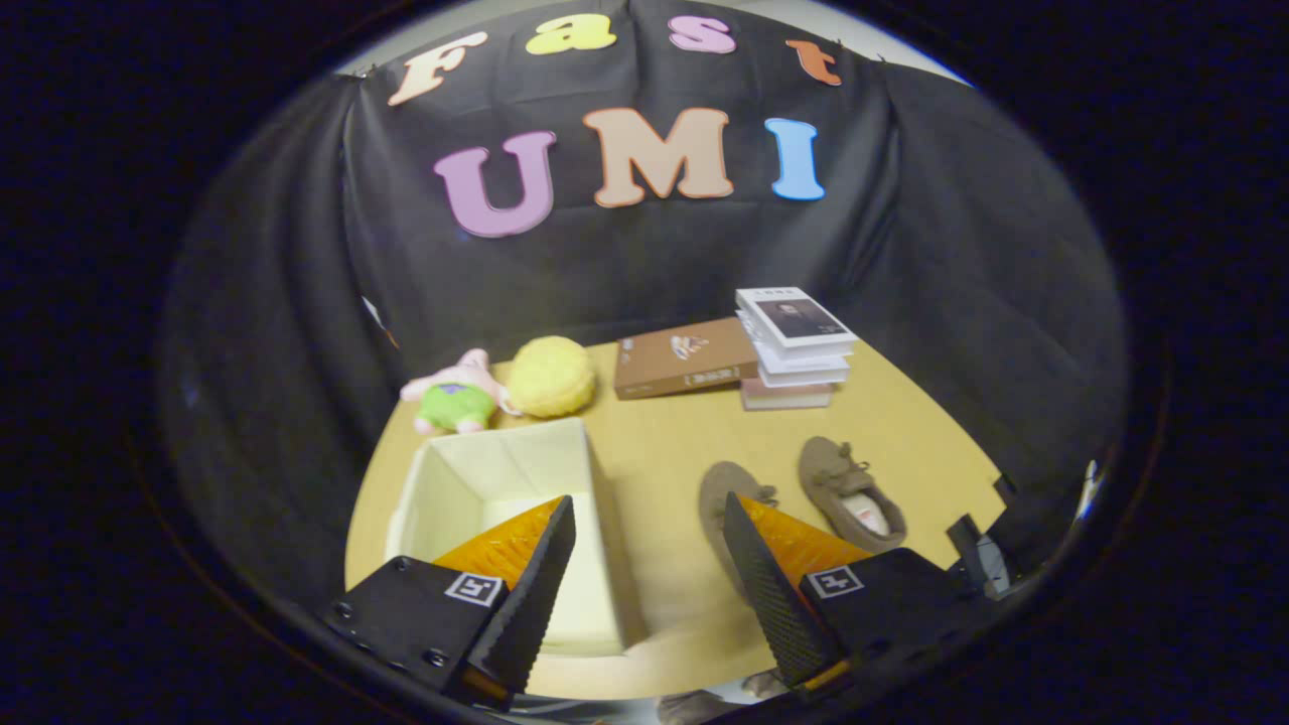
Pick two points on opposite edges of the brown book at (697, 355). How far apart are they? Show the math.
Actual size ≈ 25.2 cm
Edge pixels: (615, 372), (752, 345)
Apparent size = √((752 - 615)² + (372 - 345)²) = 140 px
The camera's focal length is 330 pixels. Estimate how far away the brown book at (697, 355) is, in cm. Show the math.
Depth = focal length · actual size / apparent size = 330 · 25.2 / 140 = 59.4 cm
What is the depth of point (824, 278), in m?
0.906
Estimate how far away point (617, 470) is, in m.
0.447
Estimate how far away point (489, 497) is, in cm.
38.0
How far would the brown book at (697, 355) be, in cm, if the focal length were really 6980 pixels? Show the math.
Depth = focal length · actual size / apparent size = 6980 · 25.2 / 140 = 1256.4 cm
